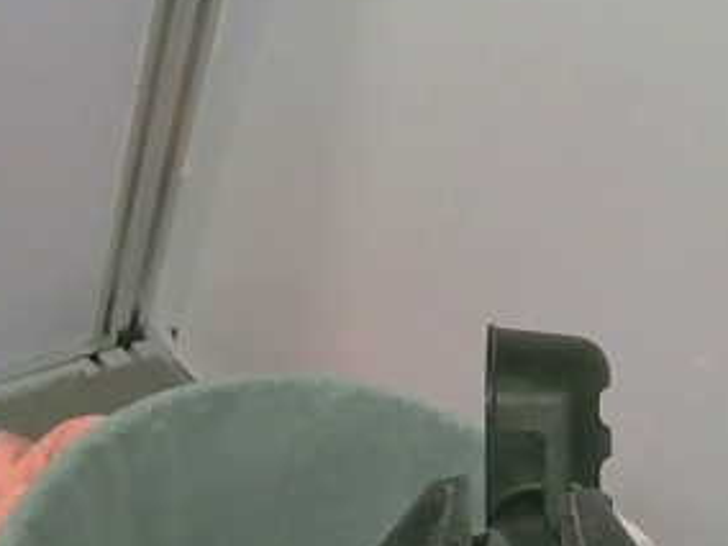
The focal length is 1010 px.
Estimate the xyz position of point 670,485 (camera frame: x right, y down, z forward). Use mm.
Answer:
(169, 117, 533)

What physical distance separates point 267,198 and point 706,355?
1.112 feet

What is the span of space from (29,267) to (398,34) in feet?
1.101

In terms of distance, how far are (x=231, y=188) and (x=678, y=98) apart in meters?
0.358

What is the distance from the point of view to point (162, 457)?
0.388 meters

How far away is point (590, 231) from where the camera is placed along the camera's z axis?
0.540 m

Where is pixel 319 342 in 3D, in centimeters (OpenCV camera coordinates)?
(-3.0, 4.9, 71.9)

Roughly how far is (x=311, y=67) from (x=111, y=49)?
138mm

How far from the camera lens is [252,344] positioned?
77.4 centimetres

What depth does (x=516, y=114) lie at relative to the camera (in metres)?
0.560

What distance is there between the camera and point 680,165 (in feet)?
1.624

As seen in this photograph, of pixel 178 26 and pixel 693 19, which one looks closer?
pixel 693 19

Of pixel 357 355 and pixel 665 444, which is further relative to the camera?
pixel 357 355

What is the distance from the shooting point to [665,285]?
514 mm

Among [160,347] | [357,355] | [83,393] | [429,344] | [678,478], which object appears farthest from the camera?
[160,347]

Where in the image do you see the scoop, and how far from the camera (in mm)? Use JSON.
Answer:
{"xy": [544, 396], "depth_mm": 210}

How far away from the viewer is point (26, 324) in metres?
0.803

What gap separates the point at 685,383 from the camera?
515mm
